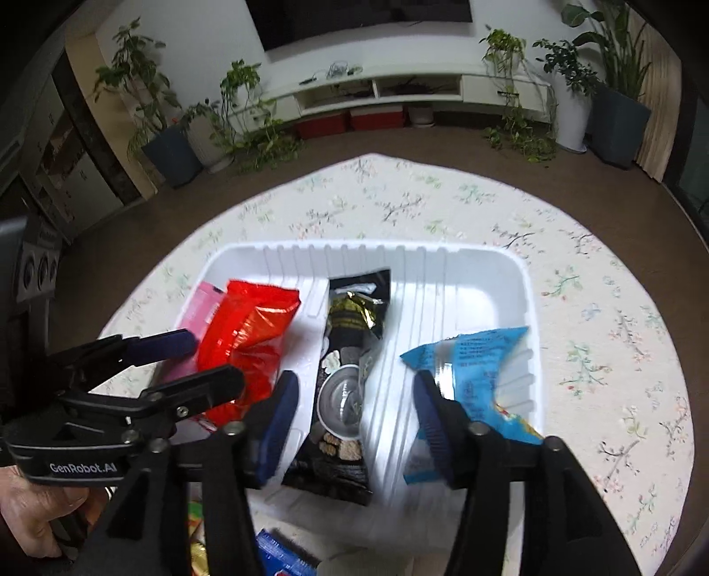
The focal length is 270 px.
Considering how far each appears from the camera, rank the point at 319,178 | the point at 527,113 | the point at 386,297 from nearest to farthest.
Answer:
1. the point at 386,297
2. the point at 319,178
3. the point at 527,113

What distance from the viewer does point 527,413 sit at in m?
0.116

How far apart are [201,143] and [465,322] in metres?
2.192

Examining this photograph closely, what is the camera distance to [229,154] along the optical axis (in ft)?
5.523

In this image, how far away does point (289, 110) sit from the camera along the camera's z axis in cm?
136.7

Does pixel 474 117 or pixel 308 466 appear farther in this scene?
pixel 474 117

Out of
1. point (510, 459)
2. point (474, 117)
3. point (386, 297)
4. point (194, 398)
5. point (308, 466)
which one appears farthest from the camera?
point (474, 117)

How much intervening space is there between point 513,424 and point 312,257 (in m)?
0.192

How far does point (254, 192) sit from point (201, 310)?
138.4cm

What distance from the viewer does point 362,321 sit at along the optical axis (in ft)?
0.546

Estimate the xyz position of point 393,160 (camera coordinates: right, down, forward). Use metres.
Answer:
(0.052, -0.200, 0.327)

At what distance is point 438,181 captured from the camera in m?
0.288

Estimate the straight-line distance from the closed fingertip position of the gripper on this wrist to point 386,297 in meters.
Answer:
0.068

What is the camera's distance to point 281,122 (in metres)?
1.411

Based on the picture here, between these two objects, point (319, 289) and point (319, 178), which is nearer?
point (319, 289)

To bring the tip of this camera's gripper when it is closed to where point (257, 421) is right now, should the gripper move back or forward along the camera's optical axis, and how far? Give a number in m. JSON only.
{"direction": "back", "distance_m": 0.050}

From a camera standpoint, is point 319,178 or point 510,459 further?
point 319,178

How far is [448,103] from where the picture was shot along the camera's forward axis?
1.351 metres

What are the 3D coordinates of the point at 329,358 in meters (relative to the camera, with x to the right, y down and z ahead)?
(-0.014, 0.028, 0.152)

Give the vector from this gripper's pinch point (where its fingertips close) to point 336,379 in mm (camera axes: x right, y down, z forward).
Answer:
(-11, 2, 15)

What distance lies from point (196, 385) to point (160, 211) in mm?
2340

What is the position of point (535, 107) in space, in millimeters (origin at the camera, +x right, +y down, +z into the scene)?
(1033, -1154, 974)

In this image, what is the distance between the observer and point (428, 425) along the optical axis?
0.304 feet

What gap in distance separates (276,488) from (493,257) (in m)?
0.221

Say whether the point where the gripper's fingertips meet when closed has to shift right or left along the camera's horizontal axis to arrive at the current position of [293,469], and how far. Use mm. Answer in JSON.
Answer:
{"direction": "left", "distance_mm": 36}

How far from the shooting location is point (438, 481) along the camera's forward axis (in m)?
0.131

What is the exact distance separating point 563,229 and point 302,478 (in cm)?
31.2
